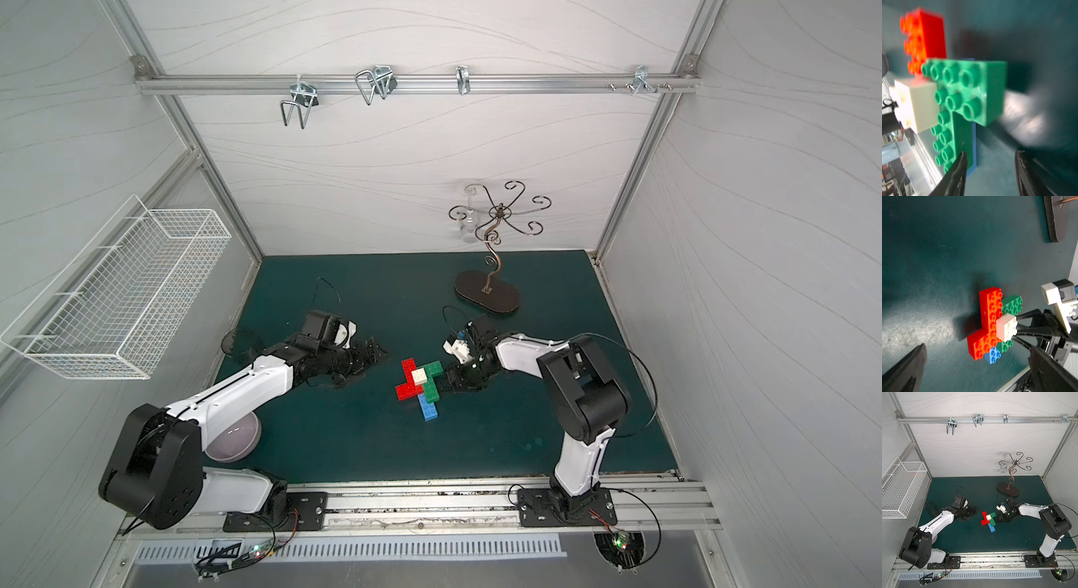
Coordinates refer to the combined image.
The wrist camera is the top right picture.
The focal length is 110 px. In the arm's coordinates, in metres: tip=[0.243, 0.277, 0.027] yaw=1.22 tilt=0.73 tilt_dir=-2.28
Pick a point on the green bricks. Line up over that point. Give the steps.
Green bricks: at (969, 84)
Going straight down, the gripper lands at: (1000, 147)
Gap right in the image ≈ 0.004 m
Gap up in the image ≈ 0.063 m
Image right, in the arm's axes = (cos(yaw), sin(yaw)) = (cos(1.22), sin(1.22)) = (0.344, 0.939)
Image up, in the arm's axes = (-sin(yaw), cos(yaw)) = (-0.939, 0.344)
Move = gap right · image right + gap up · image up = 0.004 · (0.344, 0.939) + 0.063 · (-0.939, 0.344) = (-0.058, 0.025) m
Goal = tip + move = (0.243, 0.277) + (-0.058, 0.025) = (0.185, 0.302) m
Length of the move = √((-0.058)² + 0.025²) = 0.063 m
Lined up to begin with (within 0.02 m)? 0.063 ≥ 0.02, so no
